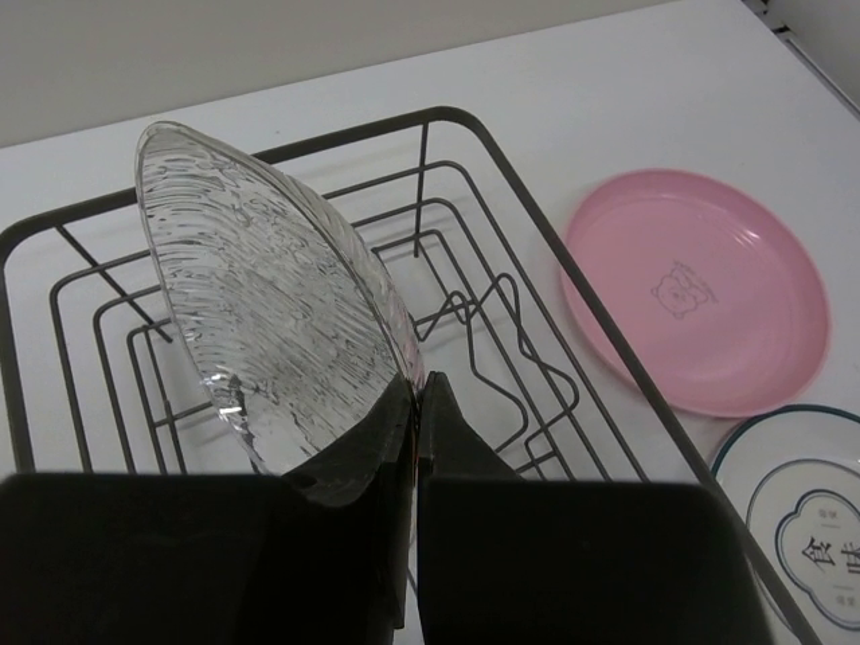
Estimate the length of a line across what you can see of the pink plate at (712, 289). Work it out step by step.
Physical size ≈ 19.9 cm
Edge pixels: (635, 172), (785, 402)
Apparent size = √((785 - 635)² + (402 - 172)²) = 275 px
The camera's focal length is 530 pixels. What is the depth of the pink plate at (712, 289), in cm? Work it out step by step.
Depth = focal length × physical size / apparent size = 530 × 19.9 / 275 = 38.4 cm
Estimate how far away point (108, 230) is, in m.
0.37
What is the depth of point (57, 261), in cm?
35.4
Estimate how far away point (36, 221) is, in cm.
24.0
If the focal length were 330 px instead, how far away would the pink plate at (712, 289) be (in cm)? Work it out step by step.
Depth = focal length × physical size / apparent size = 330 × 19.9 / 275 = 23.9 cm
